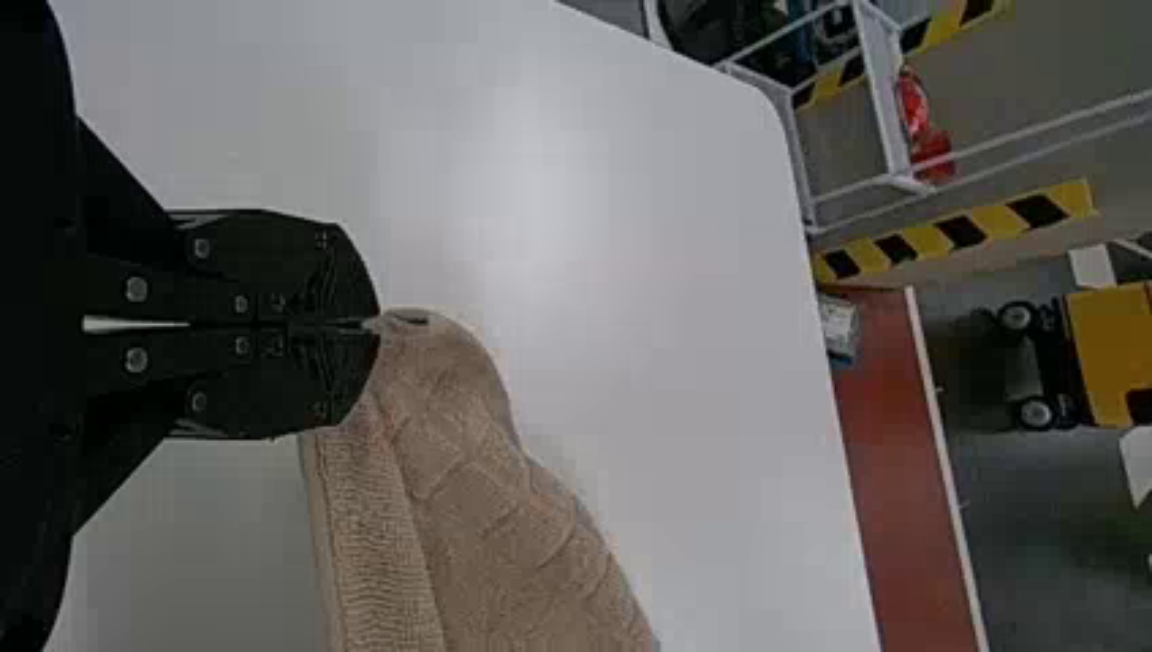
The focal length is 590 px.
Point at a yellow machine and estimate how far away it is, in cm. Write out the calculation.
Location: (1090, 332)
Endpoints: (1074, 294), (1074, 425)
Size in the image = 425 - 294 = 131 px
True size ≈ 71.5 cm
Depth = focal length * true size / size in the image = 590 * 71.5 / 131 = 322.0 cm
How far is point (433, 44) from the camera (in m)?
0.306
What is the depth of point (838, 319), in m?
1.917
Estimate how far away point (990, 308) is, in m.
3.445
